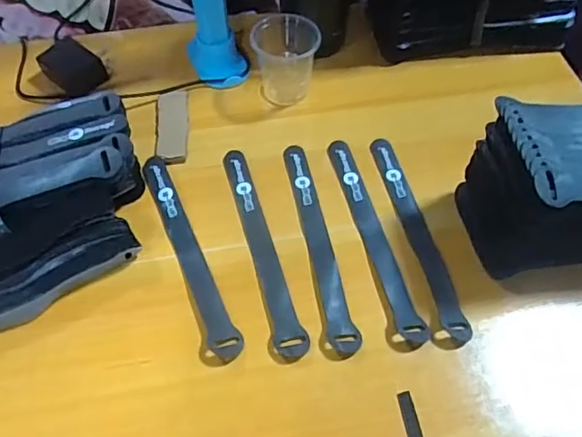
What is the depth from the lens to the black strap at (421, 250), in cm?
43.6
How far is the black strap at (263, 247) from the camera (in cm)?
43.0
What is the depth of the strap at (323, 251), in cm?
43.2
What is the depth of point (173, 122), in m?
0.509
